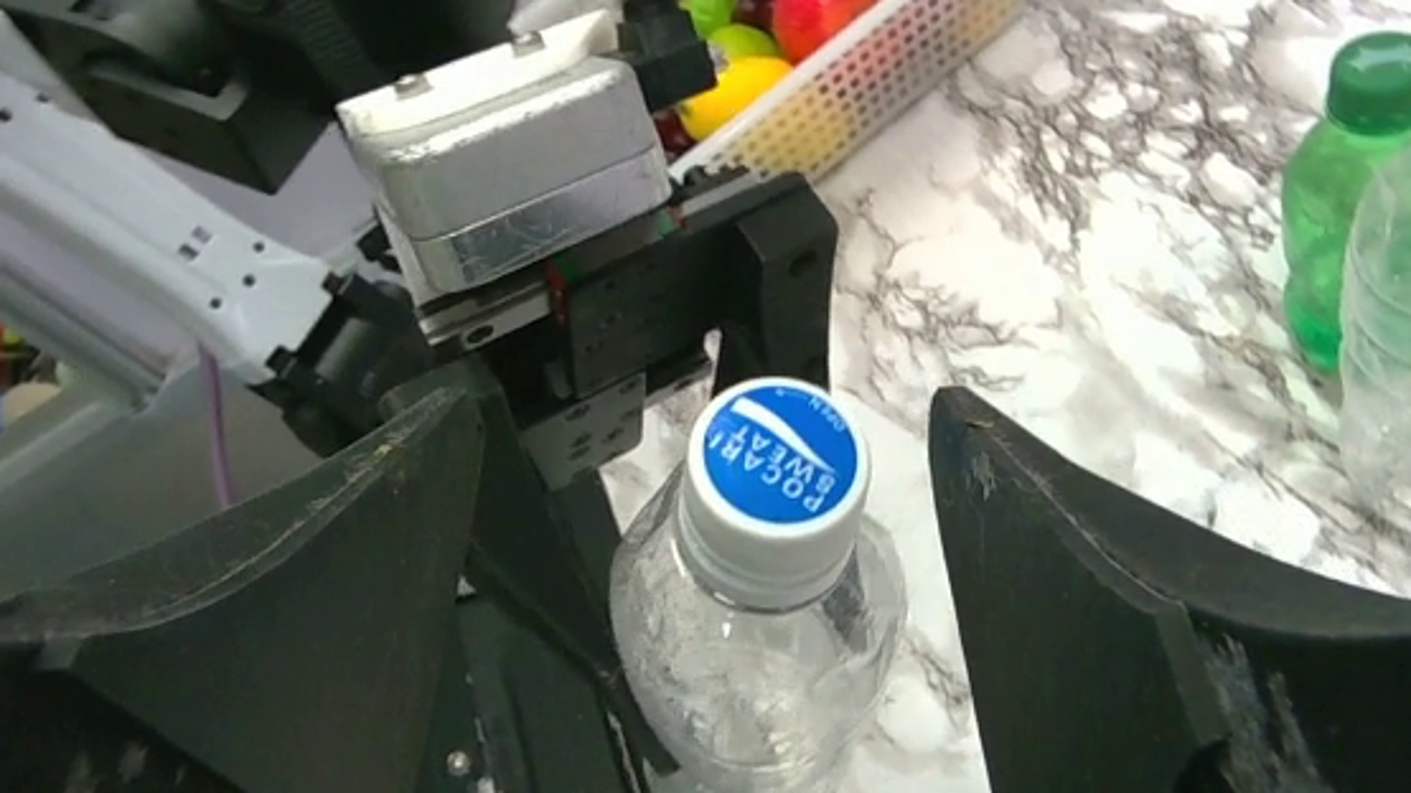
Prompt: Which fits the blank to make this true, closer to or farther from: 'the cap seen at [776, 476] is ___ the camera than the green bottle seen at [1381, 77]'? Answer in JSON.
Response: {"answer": "closer to"}

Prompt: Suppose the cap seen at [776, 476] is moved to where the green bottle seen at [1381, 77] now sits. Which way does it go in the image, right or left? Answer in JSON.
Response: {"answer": "right"}

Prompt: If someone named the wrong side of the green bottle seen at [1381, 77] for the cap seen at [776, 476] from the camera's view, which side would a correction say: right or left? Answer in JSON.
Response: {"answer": "left"}

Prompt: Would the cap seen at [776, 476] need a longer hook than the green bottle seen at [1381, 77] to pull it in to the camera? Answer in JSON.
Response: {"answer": "no"}

